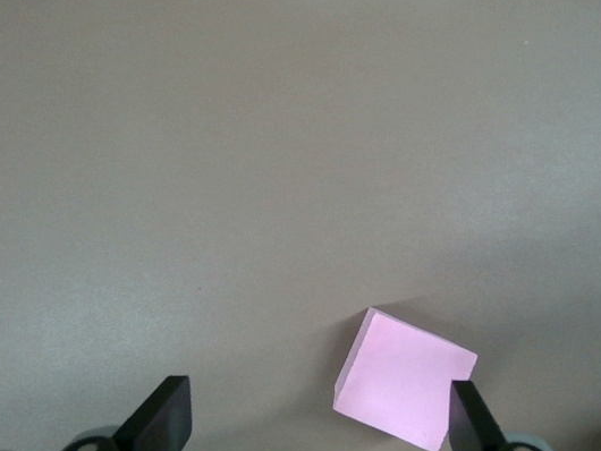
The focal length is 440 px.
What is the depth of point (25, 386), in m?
0.297
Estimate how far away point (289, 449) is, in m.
0.296
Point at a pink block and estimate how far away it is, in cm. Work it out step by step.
Pixel: (398, 372)
Edge pixels: (382, 429), (423, 331)
Span in the image = sqrt((423 - 382)^2 + (429 - 331)^2) = 106 px
Real span ≈ 5.8 cm
Distance = focal length * real span / span in the image = 440 * 5.8 / 106 = 24.1 cm
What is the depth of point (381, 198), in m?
0.315
